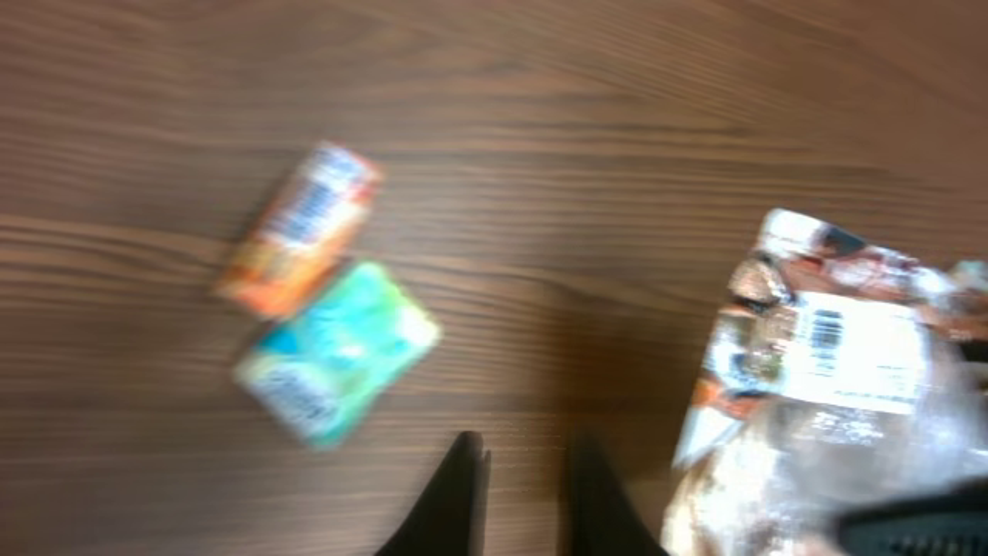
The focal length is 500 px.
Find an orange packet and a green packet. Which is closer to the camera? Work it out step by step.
Orange packet: at (286, 260), depth ≈ 19.5 cm
Green packet: at (328, 360), depth ≈ 22.0 cm
Comparison: 19.5 < 22.0
Answer: orange packet
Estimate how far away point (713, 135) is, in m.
0.349
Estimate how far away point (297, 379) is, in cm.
21.6
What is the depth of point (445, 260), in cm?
27.2
